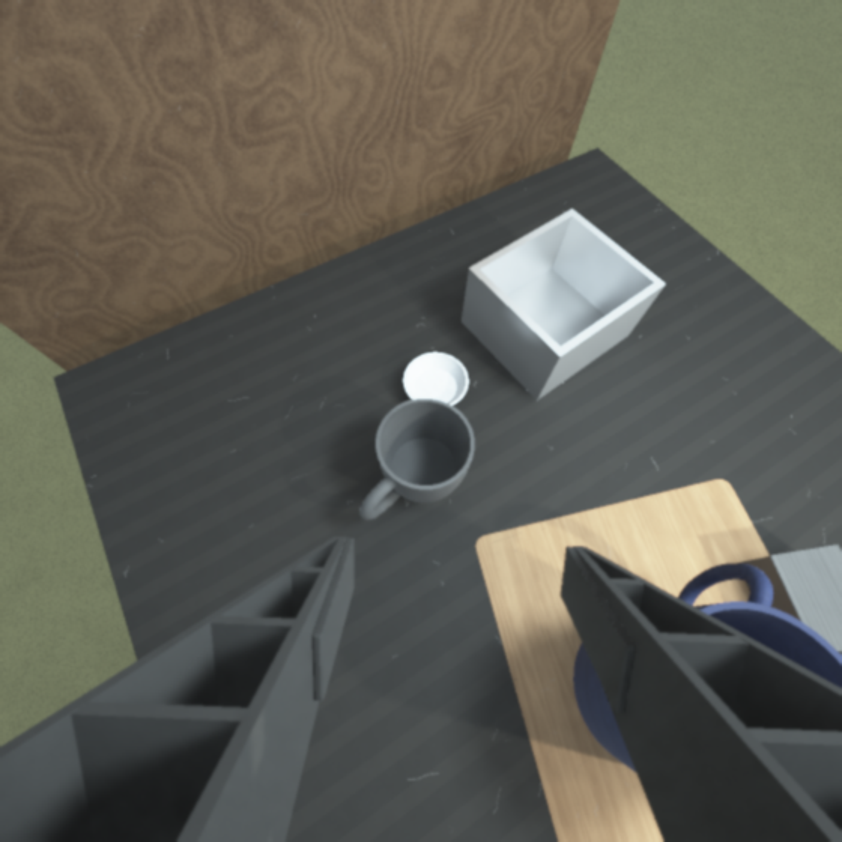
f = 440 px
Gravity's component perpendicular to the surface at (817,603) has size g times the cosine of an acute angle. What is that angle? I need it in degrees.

0

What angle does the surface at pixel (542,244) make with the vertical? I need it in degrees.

0

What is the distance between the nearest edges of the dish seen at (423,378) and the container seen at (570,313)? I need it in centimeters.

4

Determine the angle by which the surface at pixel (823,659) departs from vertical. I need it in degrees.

1

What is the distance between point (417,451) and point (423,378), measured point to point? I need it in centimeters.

7

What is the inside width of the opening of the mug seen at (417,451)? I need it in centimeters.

7

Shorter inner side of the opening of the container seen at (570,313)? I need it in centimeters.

10

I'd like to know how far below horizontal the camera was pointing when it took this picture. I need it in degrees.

65

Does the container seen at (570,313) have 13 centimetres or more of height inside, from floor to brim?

no

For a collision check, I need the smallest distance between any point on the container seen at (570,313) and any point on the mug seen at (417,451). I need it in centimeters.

9

